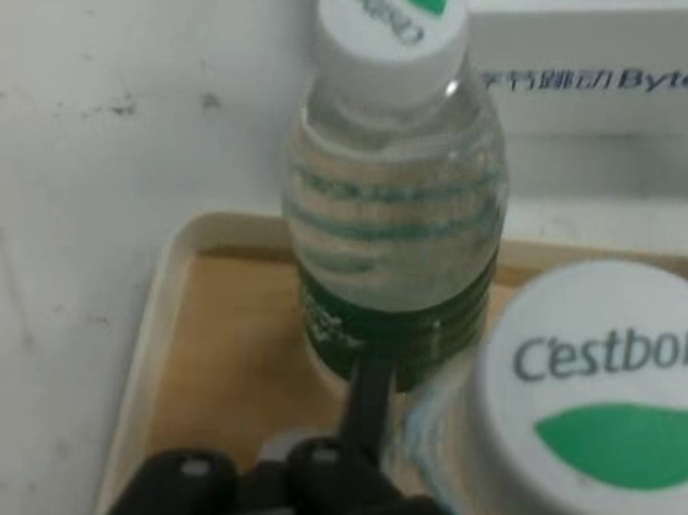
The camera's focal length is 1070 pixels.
Between the spot at (86, 0) and the spot at (600, 15), which is further from where the shot was taken?
Answer:
Farther: the spot at (86, 0)
Could you estimate how far the spot at (432, 166) is from the camera?
Answer:
Somewhere near 237 mm.
Please report the distance between the lens and the spot at (543, 79).
Answer:
Close to 379 mm.
the spot at (242, 370) or the spot at (31, 86) nearer to camera
Answer:
The spot at (242, 370) is in front.
depth from camera for the spot at (477, 29)
Answer:
Somewhere near 355 mm.
How distant is the spot at (242, 370) from the spot at (432, 166)?
Answer:
Best guess: 164 mm.
How far is the spot at (600, 15) located from the spot at (86, 0)?
Answer:
Estimated: 223 mm.
